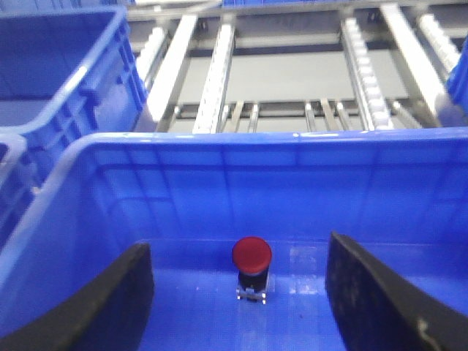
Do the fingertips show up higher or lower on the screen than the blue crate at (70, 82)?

The fingertips are lower in the frame.

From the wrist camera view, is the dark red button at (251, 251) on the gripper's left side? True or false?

False.

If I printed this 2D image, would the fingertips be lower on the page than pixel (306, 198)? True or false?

True.

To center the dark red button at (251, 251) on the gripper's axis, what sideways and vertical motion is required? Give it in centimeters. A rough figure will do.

Shift 2 centimeters right and 12 centimeters down.

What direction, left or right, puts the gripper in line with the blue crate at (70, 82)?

Left, as far as I can tell.

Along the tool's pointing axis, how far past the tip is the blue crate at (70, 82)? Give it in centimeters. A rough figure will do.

I'd say 33 centimeters.

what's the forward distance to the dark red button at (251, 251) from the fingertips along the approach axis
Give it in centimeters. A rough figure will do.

19 centimeters forward.

